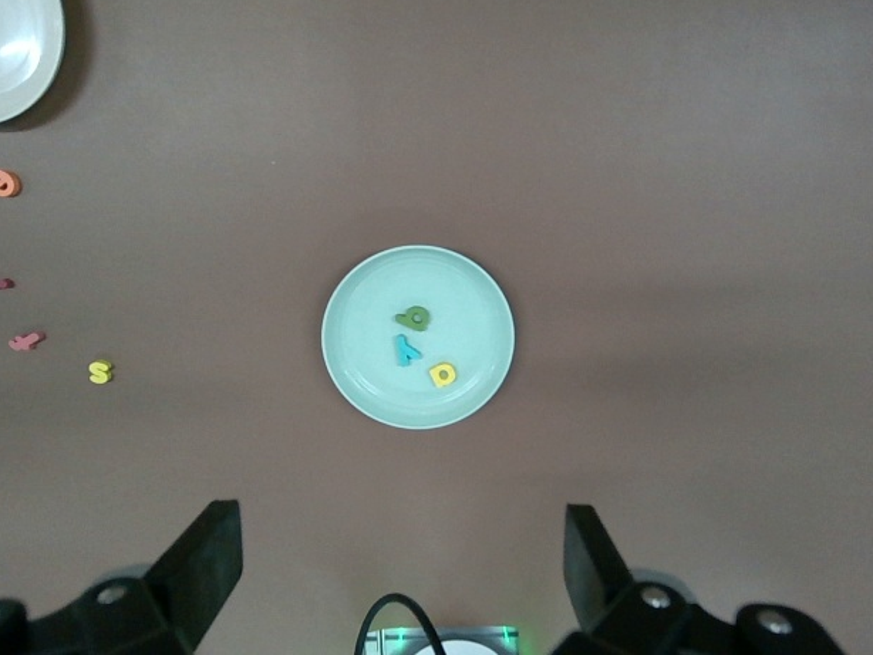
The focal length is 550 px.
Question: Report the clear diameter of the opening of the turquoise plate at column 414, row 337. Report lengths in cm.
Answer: 19

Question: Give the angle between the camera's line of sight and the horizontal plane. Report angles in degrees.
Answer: 74

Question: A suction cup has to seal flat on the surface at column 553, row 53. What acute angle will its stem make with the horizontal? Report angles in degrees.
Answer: 90

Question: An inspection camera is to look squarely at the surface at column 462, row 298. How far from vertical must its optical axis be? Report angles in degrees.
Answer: 5

